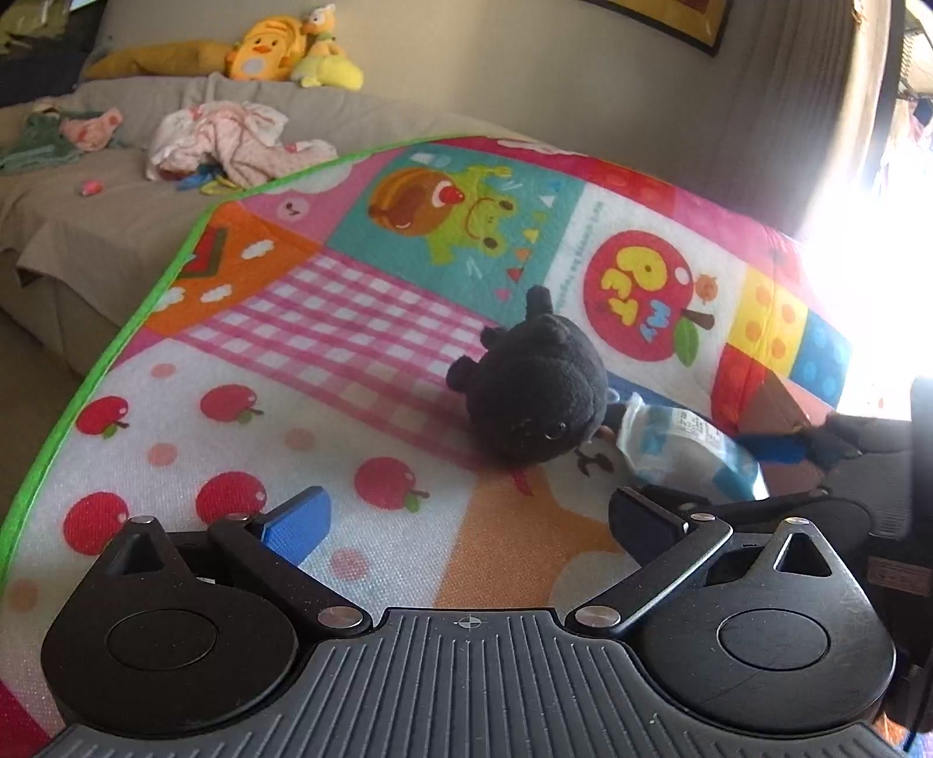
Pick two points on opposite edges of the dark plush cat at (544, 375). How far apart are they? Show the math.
Physical span ≈ 7.1 cm
Edges: (477, 432), (588, 339)
Apparent span = √((588 - 477)² + (432 - 339)²) = 145 px
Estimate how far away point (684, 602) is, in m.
0.06
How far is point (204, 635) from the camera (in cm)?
4.8
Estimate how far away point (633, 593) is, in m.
0.07
